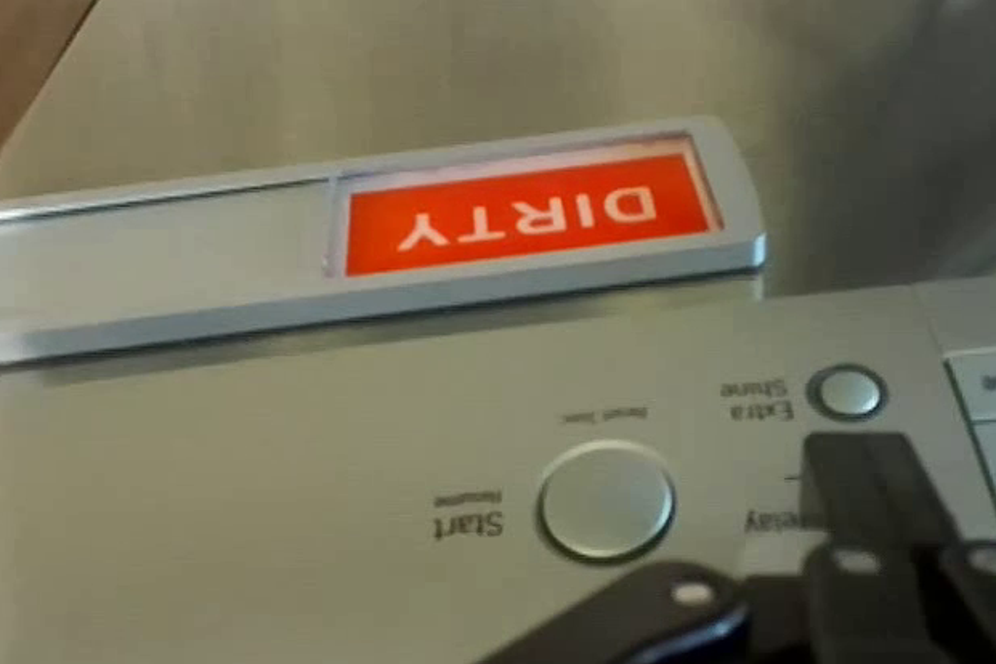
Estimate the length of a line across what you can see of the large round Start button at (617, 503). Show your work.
True size ≈ 2.2 cm
Opposite edges: (536, 503), (676, 503)
Size in pixels = 676 - 536 = 140 px
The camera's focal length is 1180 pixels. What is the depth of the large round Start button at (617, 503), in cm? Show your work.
Distance = focal length × true size / size in pixels = 1180 × 2.2 / 140 = 18.5 cm
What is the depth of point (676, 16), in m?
0.36
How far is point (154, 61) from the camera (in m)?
0.35
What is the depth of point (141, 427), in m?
0.20
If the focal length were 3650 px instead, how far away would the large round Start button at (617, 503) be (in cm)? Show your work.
Distance = focal length × true size / size in pixels = 3650 × 2.2 / 140 = 57.4 cm
